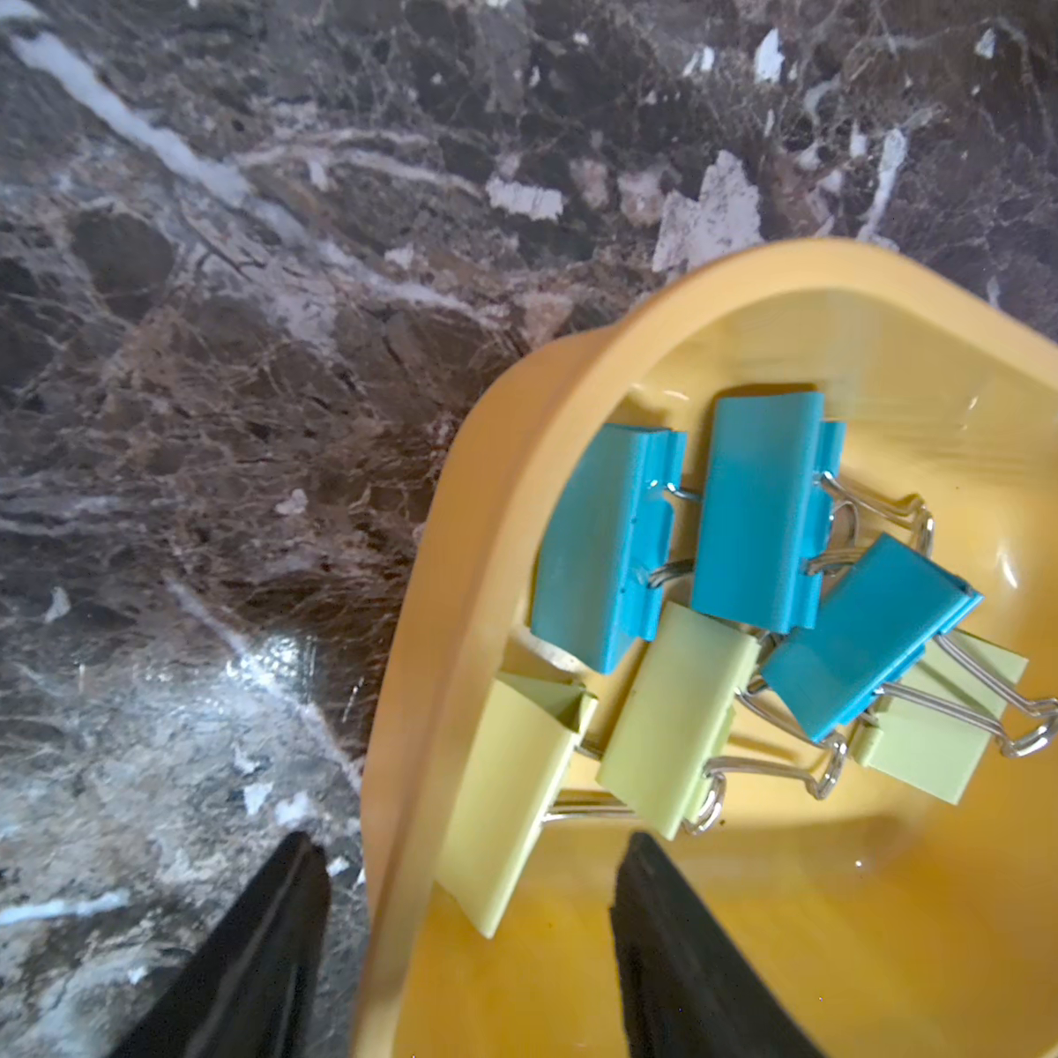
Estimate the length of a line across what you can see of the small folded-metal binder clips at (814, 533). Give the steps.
True size ≈ 4.6 cm
Opposite edges: (803, 627), (829, 421)
Size in the image = sqrt((829 - 803)^2 + (627 - 421)^2) = 208 px
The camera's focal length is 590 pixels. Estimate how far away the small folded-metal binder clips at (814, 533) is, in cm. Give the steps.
Distance from the camera = focal length * true size / size in the image = 590 * 4.6 / 208 = 13.0 cm
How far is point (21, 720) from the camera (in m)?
0.12
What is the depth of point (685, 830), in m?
0.18
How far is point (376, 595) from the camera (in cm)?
13.9
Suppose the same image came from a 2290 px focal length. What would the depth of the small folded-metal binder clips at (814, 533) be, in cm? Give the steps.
Distance from the camera = focal length * true size / size in the image = 2290 * 4.6 / 208 = 50.6 cm
